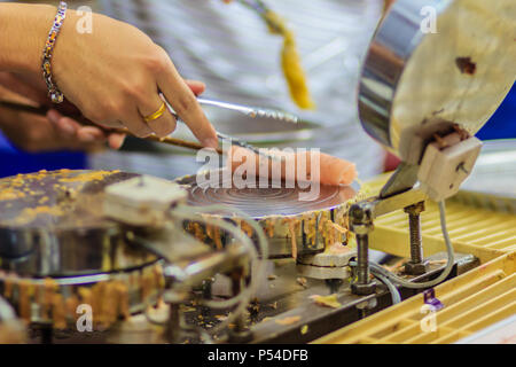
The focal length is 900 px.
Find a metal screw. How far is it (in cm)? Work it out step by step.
Position in the image: (415, 240)
Opposite edges: (415, 204), (416, 274)
Apparent span = sqrt((416 - 415)^2 + (274 - 204)^2) = 70 px
True span ≈ 6.8 cm
Depth = focal length * true span / apparent span = 900 * 6.8 / 70 = 87.4 cm
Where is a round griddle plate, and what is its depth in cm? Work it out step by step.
Position in the image: (264, 197)
Opposite edges: (177, 181), (349, 200)
Apparent span = sqrt((349 - 177)^2 + (200 - 181)^2) = 173 px
True span ≈ 16.9 cm
Depth = focal length * true span / apparent span = 900 * 16.9 / 173 = 87.9 cm
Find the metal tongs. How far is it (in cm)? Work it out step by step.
Position in the image: (247, 112)
Opposite edges: (166, 104), (296, 123)
Apparent span = sqrt((296 - 166)^2 + (123 - 104)^2) = 131 px
True span ≈ 13.5 cm
Depth = focal length * true span / apparent span = 900 * 13.5 / 131 = 92.7 cm
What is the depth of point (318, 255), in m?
0.861
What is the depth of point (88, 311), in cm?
68.6
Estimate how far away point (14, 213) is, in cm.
69.3
